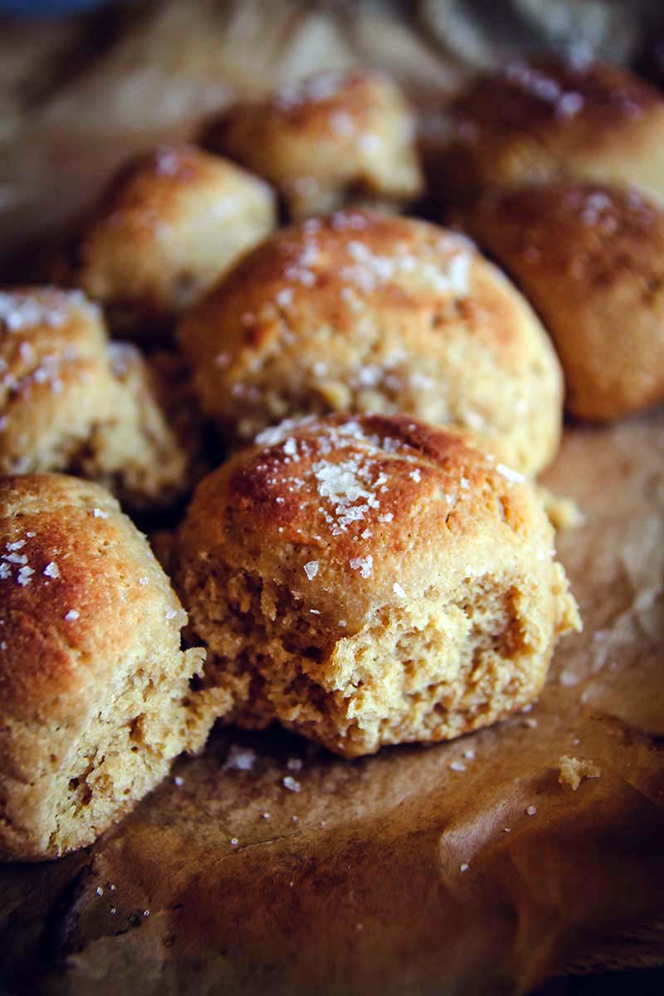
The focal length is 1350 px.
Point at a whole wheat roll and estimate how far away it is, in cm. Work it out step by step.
Location: (370, 583)
Edges: (176, 547), (577, 618)
Apparent size = sqrt((577 - 176)**2 + (618 - 547)**2) = 407 px
True size ~ 7.0 cm
Depth = focal length * true size / apparent size = 1350 * 7.0 / 407 = 23.2 cm
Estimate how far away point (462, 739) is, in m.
0.242
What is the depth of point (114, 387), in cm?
27.4
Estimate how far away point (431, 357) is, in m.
0.269
